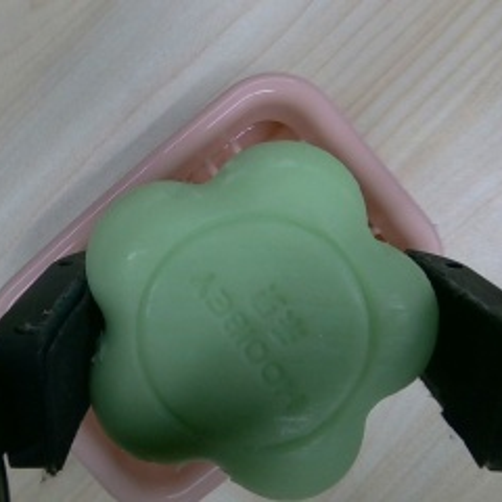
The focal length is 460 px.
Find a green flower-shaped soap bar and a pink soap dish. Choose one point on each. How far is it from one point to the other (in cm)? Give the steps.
Green flower-shaped soap bar: at (270, 310), depth ~ 7.3 cm
Pink soap dish: at (272, 109), depth ~ 13.1 cm
Gap in the image plane ~ 5.1 cm
Depth gap = 13.1 - 7.3 = 5.8 cm
Total distance = sqrt(gap in the image plane**2 + depth gap**2) = sqrt(5.1**2 + 5.8**2) = 7.7 cm
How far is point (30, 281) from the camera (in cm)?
12.3
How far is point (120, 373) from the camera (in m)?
0.076
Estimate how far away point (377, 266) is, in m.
0.076
